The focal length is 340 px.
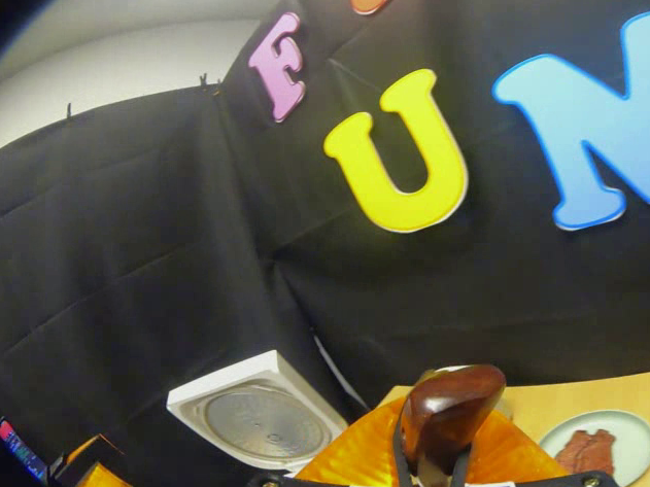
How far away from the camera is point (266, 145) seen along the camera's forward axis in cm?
84.4

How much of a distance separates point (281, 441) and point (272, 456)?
0.180 ft

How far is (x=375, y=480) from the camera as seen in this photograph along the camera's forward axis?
71mm

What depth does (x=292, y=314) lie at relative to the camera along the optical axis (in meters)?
0.953

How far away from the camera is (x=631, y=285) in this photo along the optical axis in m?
0.307

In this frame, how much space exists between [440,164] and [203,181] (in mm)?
799

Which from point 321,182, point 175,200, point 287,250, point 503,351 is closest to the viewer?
point 503,351

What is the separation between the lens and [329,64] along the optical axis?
62.6 centimetres

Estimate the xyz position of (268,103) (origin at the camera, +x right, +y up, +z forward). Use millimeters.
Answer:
(-176, 414, 803)

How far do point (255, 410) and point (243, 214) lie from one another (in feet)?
2.163

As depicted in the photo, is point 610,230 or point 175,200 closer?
point 610,230

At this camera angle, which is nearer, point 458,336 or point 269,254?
point 458,336

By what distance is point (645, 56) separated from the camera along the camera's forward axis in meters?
0.190

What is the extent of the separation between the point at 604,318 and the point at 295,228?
0.707 metres

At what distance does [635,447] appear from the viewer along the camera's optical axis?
21.5 centimetres

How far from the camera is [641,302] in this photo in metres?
0.300

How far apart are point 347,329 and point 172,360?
0.806 metres

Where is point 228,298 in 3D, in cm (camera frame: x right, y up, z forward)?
(-32.1, -19.0, 102.3)

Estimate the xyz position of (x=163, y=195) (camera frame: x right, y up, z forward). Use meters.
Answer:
(-0.637, 0.207, 1.148)

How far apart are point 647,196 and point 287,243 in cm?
78.5

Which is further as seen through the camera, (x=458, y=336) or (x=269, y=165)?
(x=269, y=165)

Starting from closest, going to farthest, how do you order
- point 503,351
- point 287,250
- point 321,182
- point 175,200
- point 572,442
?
1. point 572,442
2. point 503,351
3. point 321,182
4. point 287,250
5. point 175,200

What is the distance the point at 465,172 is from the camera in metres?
0.471
